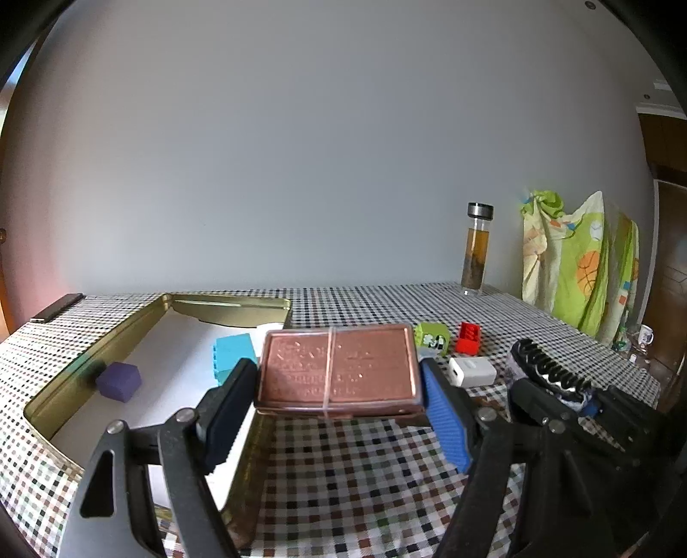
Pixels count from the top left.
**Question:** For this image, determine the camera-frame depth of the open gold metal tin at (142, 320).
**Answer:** 0.267 meters.

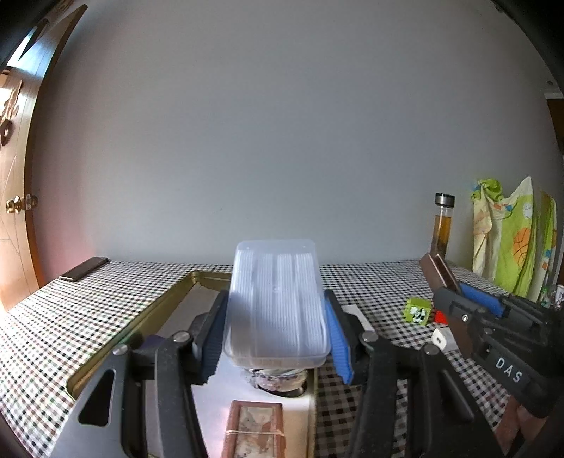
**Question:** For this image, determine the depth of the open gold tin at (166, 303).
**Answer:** 0.260 meters.

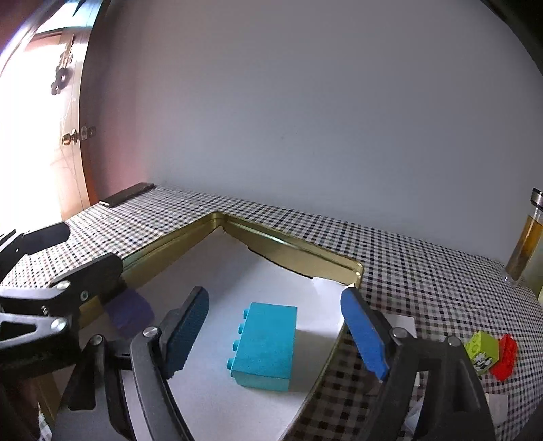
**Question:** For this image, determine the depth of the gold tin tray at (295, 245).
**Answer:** 0.239 meters.

